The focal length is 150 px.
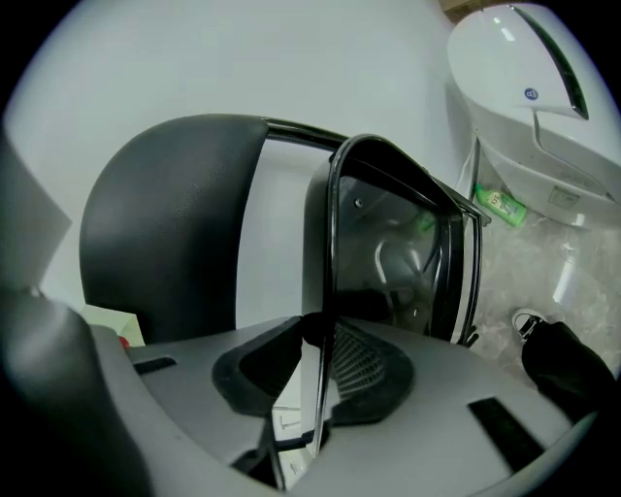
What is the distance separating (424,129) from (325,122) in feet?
0.886

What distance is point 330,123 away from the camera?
19.3cm

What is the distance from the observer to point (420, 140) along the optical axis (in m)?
0.251

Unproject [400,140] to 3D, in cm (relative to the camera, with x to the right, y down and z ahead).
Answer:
(18.3, -21.7, 23.6)

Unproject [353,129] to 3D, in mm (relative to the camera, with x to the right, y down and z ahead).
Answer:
(72, -196, 206)

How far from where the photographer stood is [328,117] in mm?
189

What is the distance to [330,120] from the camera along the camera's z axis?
0.191m

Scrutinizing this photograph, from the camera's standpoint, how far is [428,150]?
26.7cm

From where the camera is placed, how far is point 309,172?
7.67 inches

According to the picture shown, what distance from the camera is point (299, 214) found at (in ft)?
0.666

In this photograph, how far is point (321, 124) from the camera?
19.0cm

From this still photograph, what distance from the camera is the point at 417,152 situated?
10.16 inches

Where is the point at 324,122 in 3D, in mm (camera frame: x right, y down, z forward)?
(21, -192, 190)
